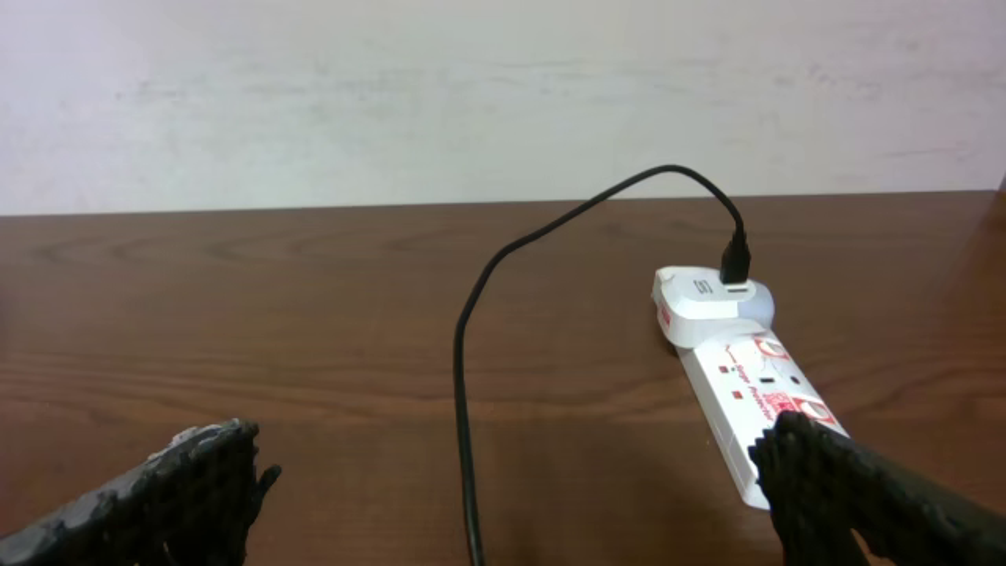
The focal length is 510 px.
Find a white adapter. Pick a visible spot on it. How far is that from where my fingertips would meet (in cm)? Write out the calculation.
Where the fingertips would meet: at (496, 467), depth ≈ 9.5 cm
White adapter: at (714, 315), depth ≈ 32.4 cm
Forward = object depth − fingertip depth = 32.4 − 9.5 = 22.9 cm
Right of the fingertips ≈ 13.8 cm
Down from the fingertips ≈ -1.3 cm
Total distance = √(forward² + right² + down²) = √(22.9² + 13.8² + (-1.3)²) = 26.8 cm
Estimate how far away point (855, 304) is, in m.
0.41
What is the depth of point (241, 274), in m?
0.50
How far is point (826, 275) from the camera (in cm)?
45.2
